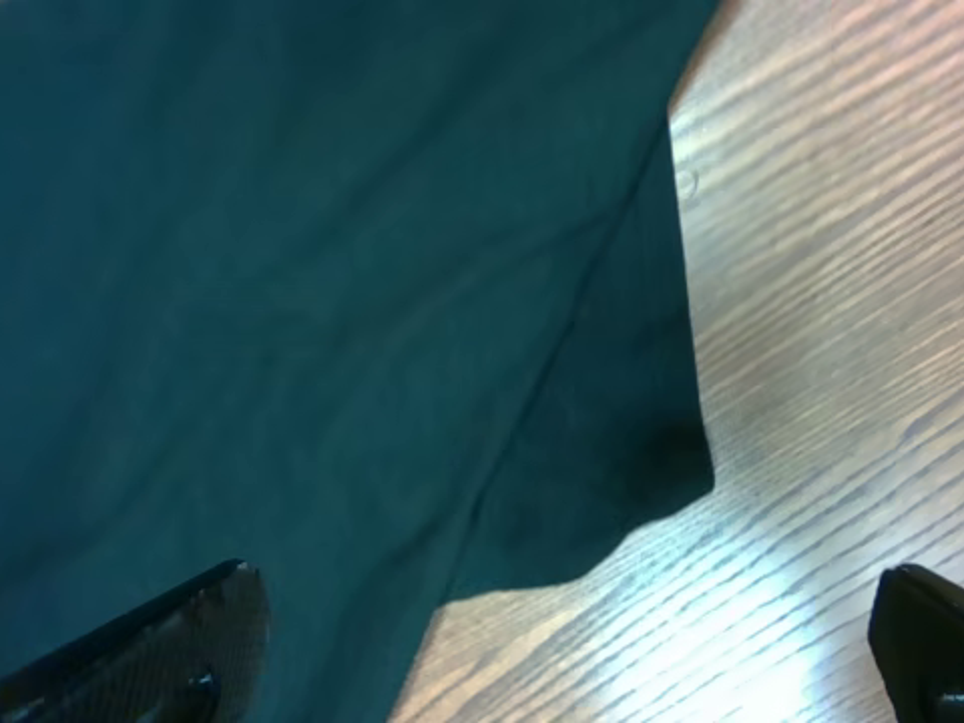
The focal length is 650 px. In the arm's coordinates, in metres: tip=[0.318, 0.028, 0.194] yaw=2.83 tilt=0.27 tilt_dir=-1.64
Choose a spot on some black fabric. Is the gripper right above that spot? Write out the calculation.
Black fabric: pixel (314, 360)
Going straight down, the gripper lands at: (602, 362)
Offset right in the picture: about -0.135 m
Offset up in the picture: about -0.001 m
Picture right, in the arm's axes = (cos(yaw), sin(yaw)) = (cos(2.83), sin(2.83)) = (-0.952, 0.307)
Picture up, in the arm's axes = (-sin(yaw), cos(yaw)) = (-0.307, -0.952)
Move = offset right * picture right + offset up * picture up = -0.135 * (-0.952, 0.307) + (-0.001) * (-0.307, -0.952) = (0.129, -0.040) m
Target = tip + move = (0.318, 0.028) + (0.129, -0.040) = (0.447, -0.012) m
Length of the move = sqrt(0.129^2 + (-0.040)^2) = 0.135 m
Lined up (within 0.02 m)? 0.135 >= 0.02, so no
